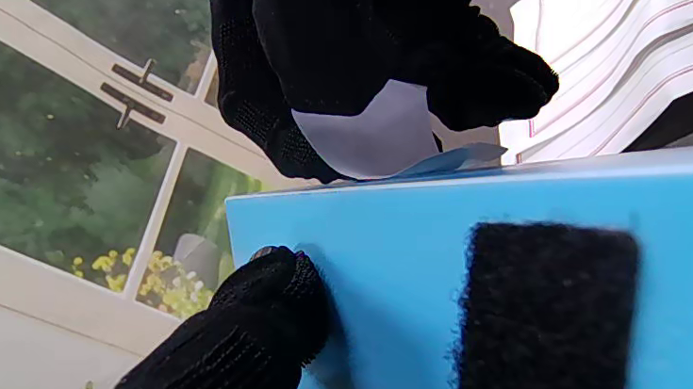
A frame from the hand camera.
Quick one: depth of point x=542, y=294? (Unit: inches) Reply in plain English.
Looking through the camera, point x=542, y=294 is about 2.5 inches away.
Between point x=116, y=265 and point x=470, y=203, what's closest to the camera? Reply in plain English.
Weighing point x=116, y=265 against point x=470, y=203 for camera distance, the nearer is point x=470, y=203.
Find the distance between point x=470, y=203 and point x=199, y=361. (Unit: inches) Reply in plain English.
The segment joining point x=470, y=203 and point x=199, y=361 has a length of 1.7 inches.
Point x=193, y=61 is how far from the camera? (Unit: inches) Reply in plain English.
The image puts point x=193, y=61 at a depth of 24.9 inches.
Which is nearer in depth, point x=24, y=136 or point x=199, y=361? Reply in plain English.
Of point x=24, y=136 and point x=199, y=361, the shallower in depth is point x=199, y=361.
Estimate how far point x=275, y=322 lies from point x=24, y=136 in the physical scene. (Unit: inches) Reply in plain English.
The 3D distance between point x=24, y=136 and point x=275, y=322 comes to 18.5 inches.
